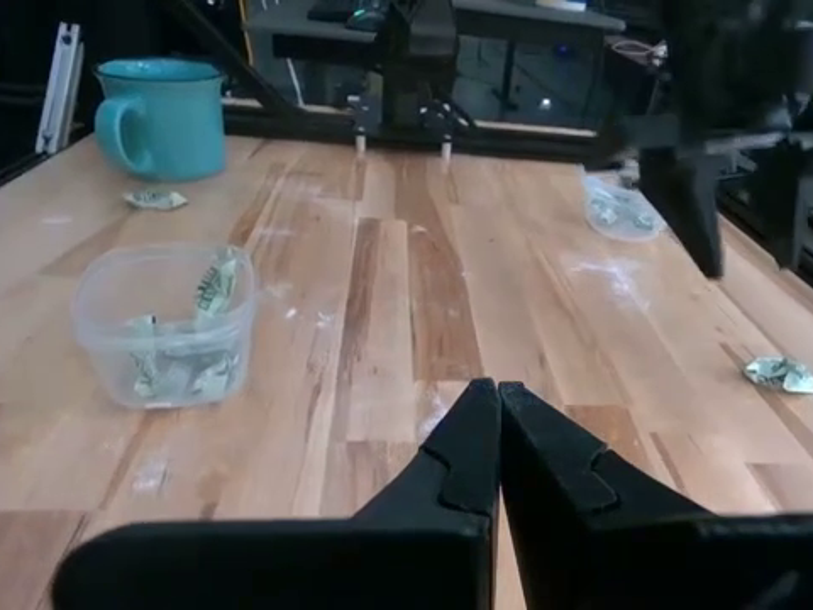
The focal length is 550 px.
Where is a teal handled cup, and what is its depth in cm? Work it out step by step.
Position in the image: (161, 109)
Endpoints: (95, 119), (222, 119)
Size in the image = 222 - 95 = 127 px
Actual size ≈ 11.2 cm
Depth = focal length × actual size / size in the image = 550 × 11.2 / 127 = 48.5 cm
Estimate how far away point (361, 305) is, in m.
0.387
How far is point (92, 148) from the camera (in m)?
0.590
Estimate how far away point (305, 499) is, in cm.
24.7
